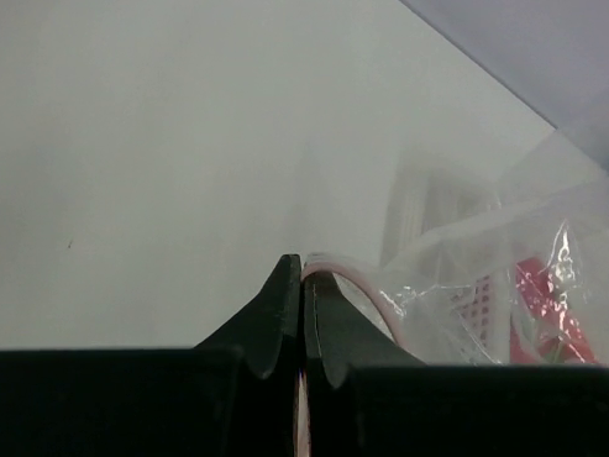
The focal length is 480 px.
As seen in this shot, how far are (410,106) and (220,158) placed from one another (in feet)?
0.87

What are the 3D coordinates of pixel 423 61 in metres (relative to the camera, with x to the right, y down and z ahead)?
(0.147, -0.208, 0.590)

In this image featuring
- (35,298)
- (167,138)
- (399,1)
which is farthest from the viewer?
(399,1)

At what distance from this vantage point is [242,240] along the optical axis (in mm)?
380

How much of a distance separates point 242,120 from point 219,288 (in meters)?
0.14

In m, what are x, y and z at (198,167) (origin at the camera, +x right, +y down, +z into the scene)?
(-0.083, -0.048, 0.372)

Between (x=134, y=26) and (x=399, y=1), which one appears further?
(x=399, y=1)

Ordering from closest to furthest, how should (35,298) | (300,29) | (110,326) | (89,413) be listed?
(89,413) → (35,298) → (110,326) → (300,29)

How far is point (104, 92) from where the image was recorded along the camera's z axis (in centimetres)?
34.1

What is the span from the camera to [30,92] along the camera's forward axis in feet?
1.02

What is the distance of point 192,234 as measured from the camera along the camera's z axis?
1.167 ft

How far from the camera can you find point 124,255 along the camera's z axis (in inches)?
12.72

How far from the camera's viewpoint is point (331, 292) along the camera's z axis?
0.365 feet

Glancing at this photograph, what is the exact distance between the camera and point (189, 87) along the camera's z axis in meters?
0.39

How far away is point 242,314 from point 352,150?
395 millimetres

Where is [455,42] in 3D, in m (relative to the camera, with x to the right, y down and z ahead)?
(0.210, -0.259, 0.661)

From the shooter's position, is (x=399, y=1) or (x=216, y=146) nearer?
(x=216, y=146)

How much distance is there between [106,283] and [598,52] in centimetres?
67.5

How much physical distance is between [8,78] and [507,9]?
572 millimetres

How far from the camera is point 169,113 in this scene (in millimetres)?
368

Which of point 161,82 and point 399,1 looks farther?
point 399,1

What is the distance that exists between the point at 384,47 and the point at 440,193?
18.1cm

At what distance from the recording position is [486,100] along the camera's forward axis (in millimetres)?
654
